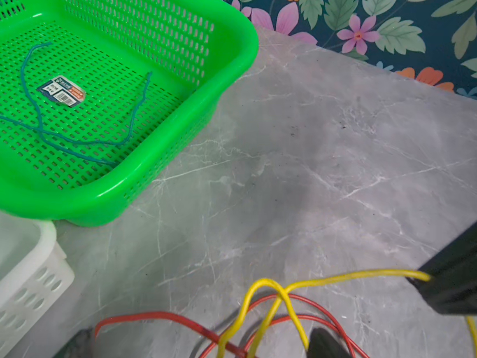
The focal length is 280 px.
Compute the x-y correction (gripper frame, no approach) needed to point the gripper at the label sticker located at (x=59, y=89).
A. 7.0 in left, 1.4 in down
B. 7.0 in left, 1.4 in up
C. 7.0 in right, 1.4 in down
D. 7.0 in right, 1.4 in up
B
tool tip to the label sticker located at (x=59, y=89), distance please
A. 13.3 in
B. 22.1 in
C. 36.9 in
A
